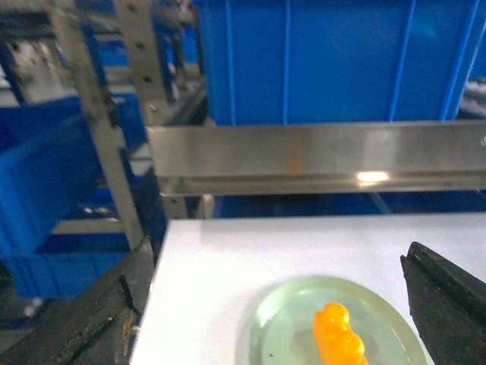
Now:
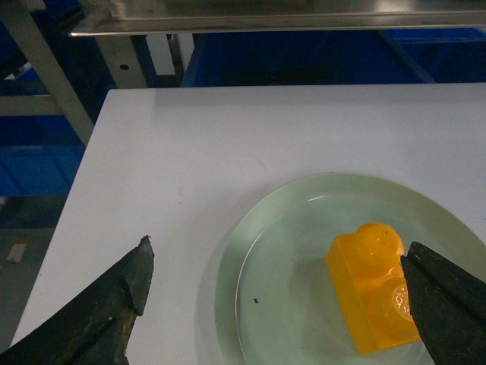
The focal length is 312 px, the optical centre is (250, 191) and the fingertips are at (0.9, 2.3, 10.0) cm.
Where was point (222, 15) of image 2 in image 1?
[245, 183]
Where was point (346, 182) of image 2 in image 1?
[322, 281]
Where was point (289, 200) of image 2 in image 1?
[288, 294]
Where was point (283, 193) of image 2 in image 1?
[284, 289]
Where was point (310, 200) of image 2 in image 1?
[300, 293]
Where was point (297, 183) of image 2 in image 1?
[292, 282]
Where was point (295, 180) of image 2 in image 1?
[291, 281]
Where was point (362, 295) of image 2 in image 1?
[330, 344]
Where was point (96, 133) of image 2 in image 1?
[163, 249]
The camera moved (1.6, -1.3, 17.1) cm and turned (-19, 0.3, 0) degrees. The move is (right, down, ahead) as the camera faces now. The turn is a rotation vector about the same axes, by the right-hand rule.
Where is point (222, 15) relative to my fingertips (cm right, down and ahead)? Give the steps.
In image 1: (245, 183)
Lens distortion: small
With the camera's turn undone = (245, 183) rotated by (19, -0.3, 0) degrees = (243, 75)
Disparity in y = 75 - 15 = 60 px
Pixels from centre = 75 - 191 = -116 px
Depth = (focal length * move down - pixels from centre * move ahead) / disparity = (312 * (-1.3) - (-116) * 17.1) / 60 = (-405.6 - (-1983.6)) / 60 = 1578 / 60 = 26.3 cm
Right of the camera = (x - centre x) * depth / focal length = (222 - 250) * 26.3 / 312 = -2.4 cm
Down from the camera = (y - centre y) * depth / focal length = (15 - 191) * 26.3 / 312 = -14.8 cm
From the fingertips = (right, down, depth) - fingertips = (-2.4, -14.8, 26.3) - (0.9, 2.3, 10.0) = (-3.3, -17.1, 16.3) cm
Would the fingertips close on that exact spot? no
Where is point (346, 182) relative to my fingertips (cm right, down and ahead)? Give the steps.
In image 1: (322, 281)
Lens distortion: small
With the camera's turn undone = (322, 281) rotated by (19, -0.3, 0) degrees = (318, 175)
Disparity in x = 318 - 346 = -28 px
Pixels from centre = 318 - 250 = 68 px
Depth = (focal length * move right - pixels from centre * move ahead) / disparity = (312 * 1.6 - 68 * 17.1) / (-28) = (499.2 - 1162.8) / (-28) = -663.6 / (-28) = 23.7 cm
Right of the camera = (x - centre x) * depth / focal length = (346 - 250) * 23.7 / 312 = 7.3 cm
Down from the camera = (y - centre y) * depth / focal length = (182 - 191) * 23.7 / 312 = -0.7 cm
From the fingertips = (right, down, depth) - fingertips = (7.3, -0.7, 23.7) - (0.9, 2.3, 10.0) = (6.4, -3.0, 13.7) cm
Would the fingertips close on that exact spot? no
